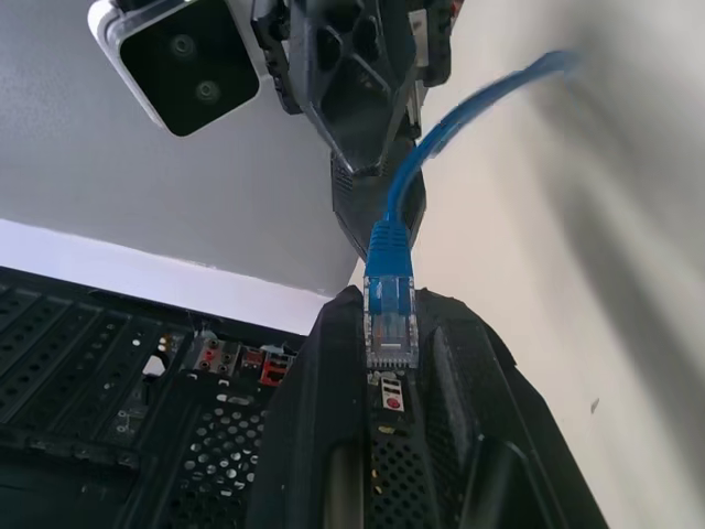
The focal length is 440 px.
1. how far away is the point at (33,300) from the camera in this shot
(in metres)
approx. 0.290 m
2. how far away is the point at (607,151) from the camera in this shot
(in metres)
approx. 0.204 m
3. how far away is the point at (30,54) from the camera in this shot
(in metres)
approx. 0.619 m
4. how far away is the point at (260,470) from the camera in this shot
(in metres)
approx. 0.062 m
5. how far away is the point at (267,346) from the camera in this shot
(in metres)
approx. 0.313 m
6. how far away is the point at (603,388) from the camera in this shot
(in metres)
approx. 0.170 m
